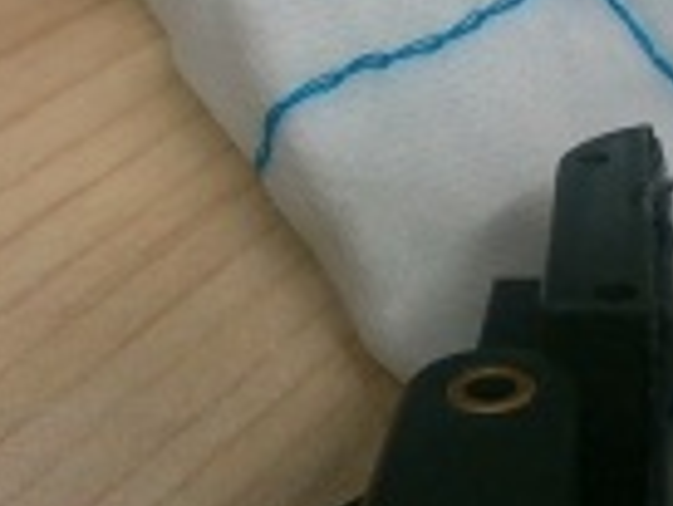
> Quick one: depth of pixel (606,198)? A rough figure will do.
~8 cm.
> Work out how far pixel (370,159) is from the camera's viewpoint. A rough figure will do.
~10 cm.
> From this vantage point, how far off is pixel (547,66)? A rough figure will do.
~12 cm.
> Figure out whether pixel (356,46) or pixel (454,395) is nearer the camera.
Pixel (454,395).
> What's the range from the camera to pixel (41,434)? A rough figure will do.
~11 cm.
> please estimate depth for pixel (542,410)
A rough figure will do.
~7 cm.
